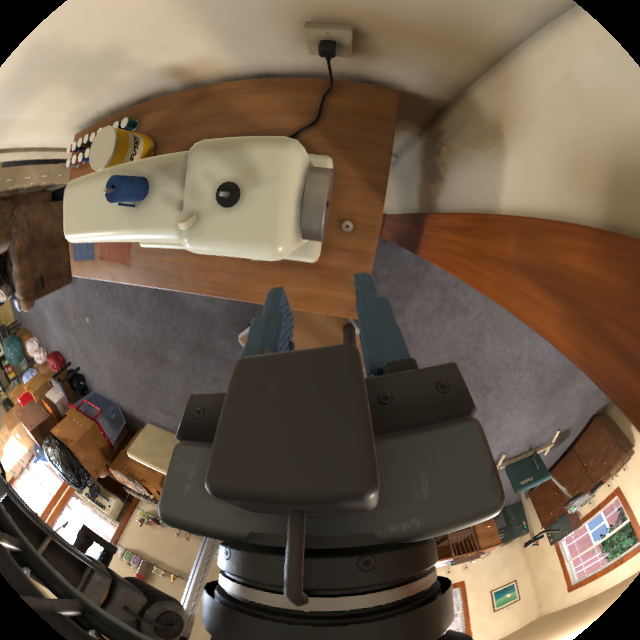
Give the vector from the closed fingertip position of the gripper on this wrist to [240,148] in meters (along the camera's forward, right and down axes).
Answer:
(0.009, -0.069, -0.132)

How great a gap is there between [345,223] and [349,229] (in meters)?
0.01

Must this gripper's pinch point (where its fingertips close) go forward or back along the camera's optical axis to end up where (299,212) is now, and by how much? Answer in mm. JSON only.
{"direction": "forward", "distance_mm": 56}

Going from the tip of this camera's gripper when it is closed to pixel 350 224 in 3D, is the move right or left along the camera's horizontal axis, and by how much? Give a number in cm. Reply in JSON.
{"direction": "right", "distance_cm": 5.7}

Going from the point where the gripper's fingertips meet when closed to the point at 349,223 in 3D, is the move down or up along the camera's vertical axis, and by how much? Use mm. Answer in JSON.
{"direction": "up", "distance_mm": 170}

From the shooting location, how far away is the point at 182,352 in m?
1.55

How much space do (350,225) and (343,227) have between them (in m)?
0.01

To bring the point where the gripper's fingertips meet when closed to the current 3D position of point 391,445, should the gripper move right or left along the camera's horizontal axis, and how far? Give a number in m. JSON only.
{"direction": "right", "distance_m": 0.016}

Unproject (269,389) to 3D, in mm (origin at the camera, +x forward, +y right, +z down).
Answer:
(49, -11, 15)

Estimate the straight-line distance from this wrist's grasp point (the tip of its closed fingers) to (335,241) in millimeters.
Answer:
345

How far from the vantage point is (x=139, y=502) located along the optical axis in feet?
5.18

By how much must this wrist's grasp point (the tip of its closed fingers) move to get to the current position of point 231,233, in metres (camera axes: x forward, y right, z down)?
(0.040, -0.079, -0.062)

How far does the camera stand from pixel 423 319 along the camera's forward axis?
1.31 m

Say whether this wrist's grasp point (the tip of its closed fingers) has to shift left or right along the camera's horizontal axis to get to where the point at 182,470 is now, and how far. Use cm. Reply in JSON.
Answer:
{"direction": "left", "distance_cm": 4.2}

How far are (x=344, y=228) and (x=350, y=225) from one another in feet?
0.04

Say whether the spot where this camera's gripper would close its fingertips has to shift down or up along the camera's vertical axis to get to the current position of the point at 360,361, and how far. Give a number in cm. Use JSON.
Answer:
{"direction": "down", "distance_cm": 2.3}

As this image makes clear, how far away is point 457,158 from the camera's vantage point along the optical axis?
1.122 ft

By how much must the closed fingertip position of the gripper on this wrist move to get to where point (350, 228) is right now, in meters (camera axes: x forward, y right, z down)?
(0.289, 0.057, -0.161)

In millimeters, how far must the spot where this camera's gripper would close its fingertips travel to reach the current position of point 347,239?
346

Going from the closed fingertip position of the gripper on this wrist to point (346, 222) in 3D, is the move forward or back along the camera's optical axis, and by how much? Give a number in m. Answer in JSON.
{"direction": "forward", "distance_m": 0.285}
